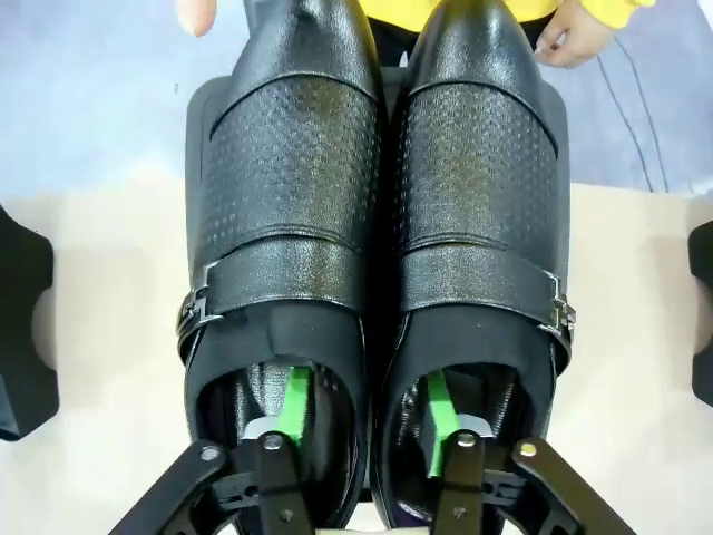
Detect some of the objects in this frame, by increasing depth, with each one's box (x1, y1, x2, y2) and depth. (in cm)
1. black plastic part: [0, 206, 59, 441], 25.6 cm
2. black plastic part: [688, 222, 713, 406], 27.5 cm

